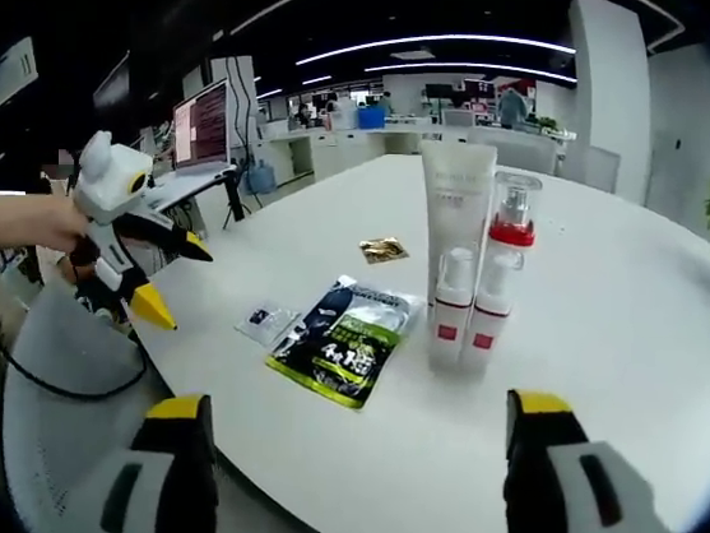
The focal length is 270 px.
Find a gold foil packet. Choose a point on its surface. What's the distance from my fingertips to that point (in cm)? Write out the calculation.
Where the fingertips would meet: at (381, 385), depth ≈ 12.8 cm
Gold foil packet: at (377, 250), depth ≈ 42.2 cm
Forward = object depth - fingertip depth = 42.2 - 12.8 = 29.4 cm
Right of the fingertips ≈ 1.8 cm
Down from the fingertips ≈ -9.6 cm
Total distance = √(forward² + right² + down²) = √(29.4² + 1.8² + (-9.6)²) = 31.0 cm
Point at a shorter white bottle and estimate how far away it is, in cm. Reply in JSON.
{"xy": [454, 292], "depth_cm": 18.0}
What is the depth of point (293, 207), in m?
0.645
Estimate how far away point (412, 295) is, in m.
0.325
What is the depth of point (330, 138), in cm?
265.7
